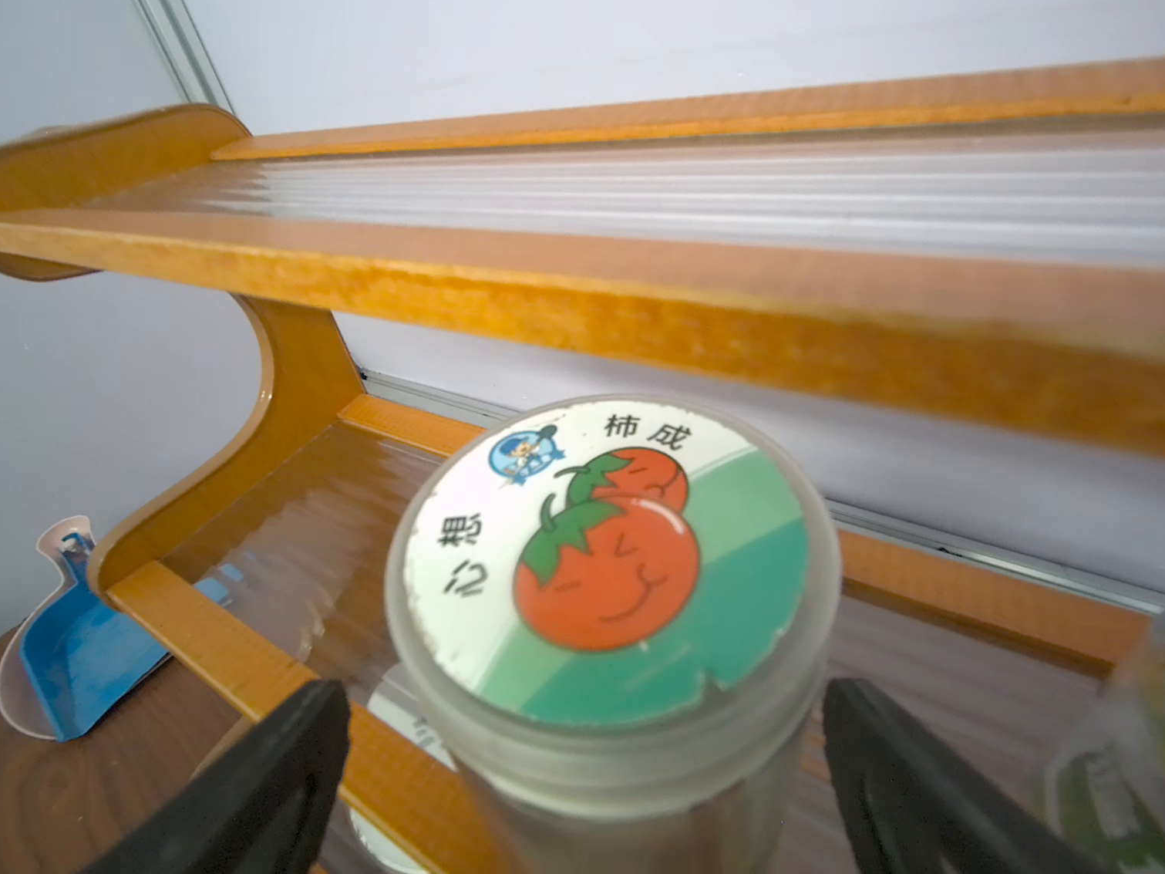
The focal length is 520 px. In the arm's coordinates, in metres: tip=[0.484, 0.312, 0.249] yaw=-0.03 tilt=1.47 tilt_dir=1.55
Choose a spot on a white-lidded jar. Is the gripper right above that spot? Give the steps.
White-lidded jar: at (614, 570)
Going straight down, the gripper lands at: (564, 710)
Gap right in the picture ≈ 0.012 m
Gap up in the picture ≈ 0.014 m
Picture right, in the arm's axes = (cos(yaw), sin(yaw)) = (cos(-0.03), sin(-0.03)) = (1.000, -0.030)
Picture up, in the arm's axes = (-sin(yaw), cos(yaw)) = (0.030, 1.000)
Move = gap right · picture right + gap up · picture up = 0.012 · (1.000, -0.030) + 0.014 · (0.030, 1.000) = (0.012, 0.014) m
Target = tip + move = (0.484, 0.312) + (0.012, 0.014) = (0.496, 0.326) m
Length of the move = √(0.012² + 0.014²) = 0.018 m
Lined up (within 0.02 m)? 0.018 < 0.02, so yes
